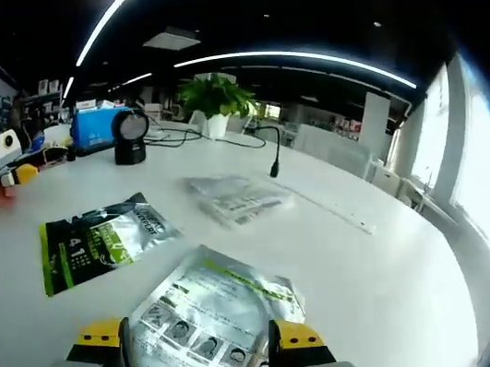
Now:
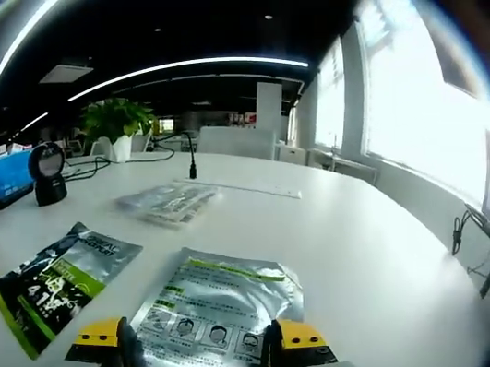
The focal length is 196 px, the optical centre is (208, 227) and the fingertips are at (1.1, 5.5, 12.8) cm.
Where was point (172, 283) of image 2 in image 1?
[180, 282]
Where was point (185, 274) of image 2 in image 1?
[195, 275]
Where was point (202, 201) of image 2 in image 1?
[265, 206]
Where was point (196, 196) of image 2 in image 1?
[259, 200]
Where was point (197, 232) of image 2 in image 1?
[245, 237]
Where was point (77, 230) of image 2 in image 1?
[136, 200]
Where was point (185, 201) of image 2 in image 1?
[247, 202]
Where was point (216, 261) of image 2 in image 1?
[230, 267]
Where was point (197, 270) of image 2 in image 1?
[208, 274]
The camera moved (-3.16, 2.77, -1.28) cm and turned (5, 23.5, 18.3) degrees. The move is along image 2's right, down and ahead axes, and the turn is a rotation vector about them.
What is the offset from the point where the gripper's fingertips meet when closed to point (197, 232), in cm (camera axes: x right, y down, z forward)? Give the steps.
Match in image 1: (245, 237)
Lens distortion: small
With the camera's turn undone = (245, 237) rotated by (-5, -23.5, -18.3) degrees = (169, 255)
Disparity in x = 169 - 197 = -28 px
Pixels from centre = 169 - 208 = -39 px
Depth = (focal length * move right - pixels from centre * move ahead) / disparity = (196 * (-3.16) - (-39) * (-1.28)) / (-28) = (-619.36 - 49.92) / (-28) = -669.28 / (-28) = 23.9 cm
Right of the camera = (x - centre x) * depth / focal length = (197 - 208) * 23.9 / 196 = -1.3 cm
Down from the camera = (y - centre y) * depth / focal length = (232 - 227) * 23.9 / 196 = 0.6 cm
From the fingertips = (right, down, depth) - fingertips = (-1.3, 0.6, 23.9) - (1.1, 5.5, 12.8) = (-2.4, -4.9, 11.1) cm
Between the fingers? no
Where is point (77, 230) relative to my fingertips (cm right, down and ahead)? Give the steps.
Match in image 1: (136, 200)
Lens distortion: too large to triangulate
Depth by eye ~ 21.1 cm
Right of the camera ~ -16.7 cm
Down from the camera ~ 0.4 cm
From the fingertips = (right, down, depth) - fingertips = (-16.7, 0.4, 21.1) - (1.1, 5.5, 12.8) = (-17.8, -5.1, 8.3) cm
Between the fingers? no
